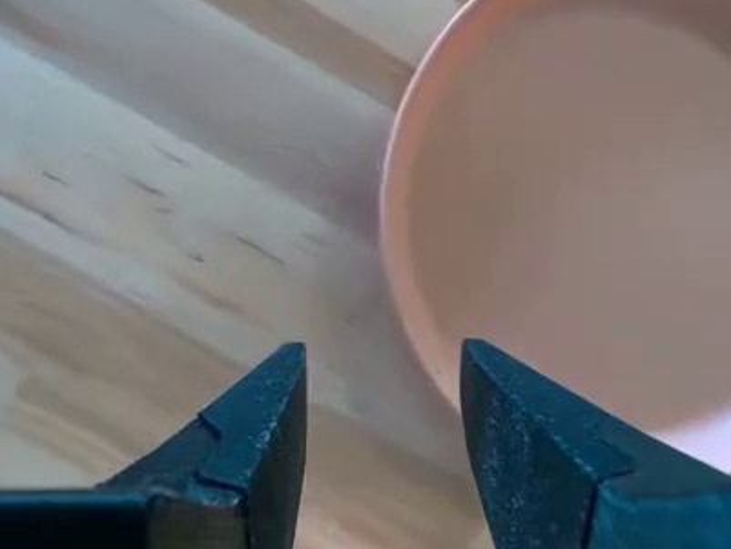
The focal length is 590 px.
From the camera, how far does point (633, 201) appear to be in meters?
0.221

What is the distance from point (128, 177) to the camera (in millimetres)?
198

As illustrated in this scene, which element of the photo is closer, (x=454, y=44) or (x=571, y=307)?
(x=454, y=44)

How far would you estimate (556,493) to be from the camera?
0.072 meters

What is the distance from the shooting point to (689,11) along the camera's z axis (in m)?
0.213

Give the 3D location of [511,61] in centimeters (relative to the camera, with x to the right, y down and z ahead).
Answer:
(5.1, -7.6, 21.1)

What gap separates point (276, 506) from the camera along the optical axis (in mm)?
71

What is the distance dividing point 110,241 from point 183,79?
6.1cm

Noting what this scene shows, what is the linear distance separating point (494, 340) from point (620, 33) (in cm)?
11.9

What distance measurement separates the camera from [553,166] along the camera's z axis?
21.6 cm

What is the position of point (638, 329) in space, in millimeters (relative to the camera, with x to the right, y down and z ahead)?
(101, 20, 225)

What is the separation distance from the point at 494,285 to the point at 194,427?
0.531 ft

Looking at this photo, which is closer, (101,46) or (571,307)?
(101,46)

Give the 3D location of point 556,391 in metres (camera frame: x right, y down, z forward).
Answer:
(0.027, 0.016, 0.085)

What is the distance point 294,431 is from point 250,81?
0.497 ft

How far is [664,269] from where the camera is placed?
0.224 metres

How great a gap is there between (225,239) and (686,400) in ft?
0.595

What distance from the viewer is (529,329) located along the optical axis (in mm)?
220

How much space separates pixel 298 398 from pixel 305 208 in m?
0.130

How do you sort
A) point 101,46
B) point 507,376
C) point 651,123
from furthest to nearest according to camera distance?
point 651,123 > point 101,46 > point 507,376

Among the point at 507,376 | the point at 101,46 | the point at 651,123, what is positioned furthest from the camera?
the point at 651,123

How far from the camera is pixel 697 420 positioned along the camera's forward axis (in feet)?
0.752

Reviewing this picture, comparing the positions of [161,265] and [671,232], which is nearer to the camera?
[161,265]
